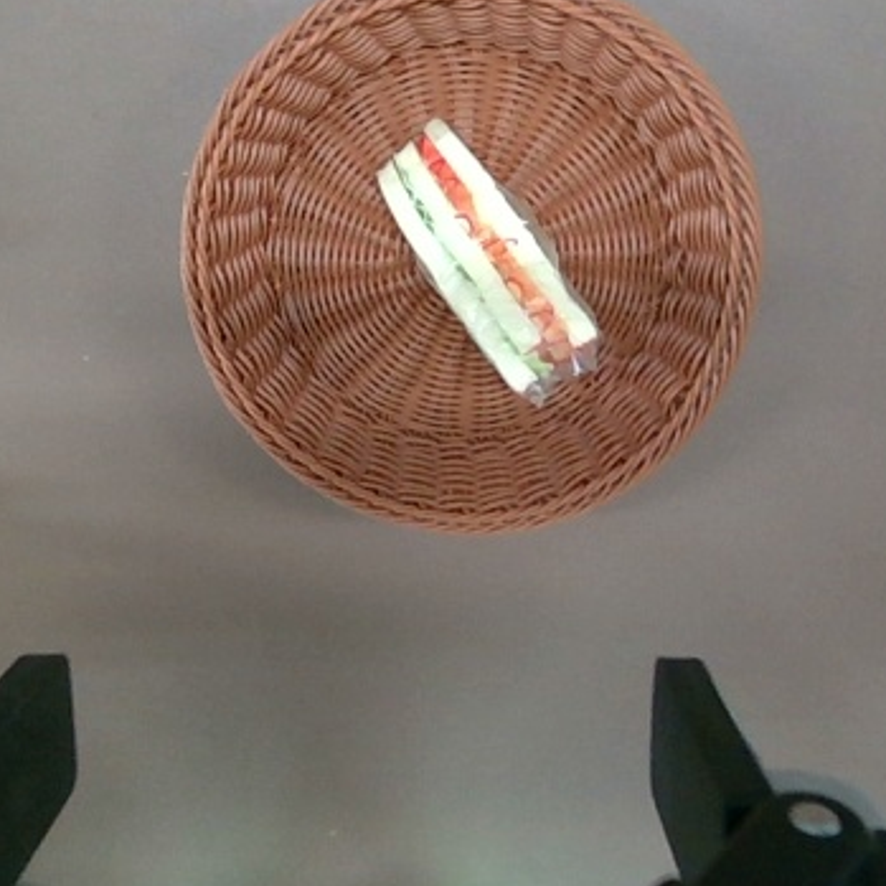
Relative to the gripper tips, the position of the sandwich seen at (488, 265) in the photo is higher.
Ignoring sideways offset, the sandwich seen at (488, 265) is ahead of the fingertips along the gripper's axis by 31 cm.
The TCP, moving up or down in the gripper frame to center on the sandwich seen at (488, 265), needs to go 4 cm up.
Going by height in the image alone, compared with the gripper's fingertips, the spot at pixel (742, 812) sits lower.
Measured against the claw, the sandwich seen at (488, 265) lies right.
